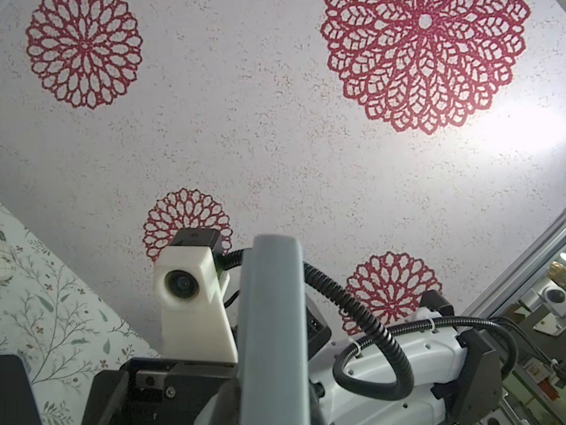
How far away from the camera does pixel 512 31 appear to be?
732 mm

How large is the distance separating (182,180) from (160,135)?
0.289 feet

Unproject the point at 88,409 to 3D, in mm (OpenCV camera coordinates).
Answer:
(-108, 101, 219)

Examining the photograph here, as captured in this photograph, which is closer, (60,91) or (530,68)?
(60,91)

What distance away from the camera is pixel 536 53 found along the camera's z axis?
74.5 cm

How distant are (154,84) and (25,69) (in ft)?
0.766

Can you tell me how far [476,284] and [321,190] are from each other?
1.219 ft

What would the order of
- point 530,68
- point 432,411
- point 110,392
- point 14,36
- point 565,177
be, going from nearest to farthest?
point 110,392
point 432,411
point 14,36
point 530,68
point 565,177

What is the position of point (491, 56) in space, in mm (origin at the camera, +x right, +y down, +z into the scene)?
(392, -279, 737)

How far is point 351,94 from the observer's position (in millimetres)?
728

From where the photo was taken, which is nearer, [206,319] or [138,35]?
[206,319]

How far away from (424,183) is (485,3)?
13.02 inches

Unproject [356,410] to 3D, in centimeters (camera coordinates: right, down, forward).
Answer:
(7.6, 19.5, 43.3)

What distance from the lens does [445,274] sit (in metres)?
0.812

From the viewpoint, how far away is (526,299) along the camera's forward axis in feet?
2.649

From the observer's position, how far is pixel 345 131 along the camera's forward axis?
0.740 m

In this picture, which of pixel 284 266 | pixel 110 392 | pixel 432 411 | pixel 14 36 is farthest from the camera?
pixel 14 36

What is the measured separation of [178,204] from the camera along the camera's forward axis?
2.426ft

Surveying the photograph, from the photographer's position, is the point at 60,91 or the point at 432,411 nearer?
the point at 432,411

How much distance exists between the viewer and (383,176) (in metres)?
0.763

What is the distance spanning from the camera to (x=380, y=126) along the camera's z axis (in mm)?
744

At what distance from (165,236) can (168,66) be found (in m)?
0.298

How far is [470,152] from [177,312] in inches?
27.46
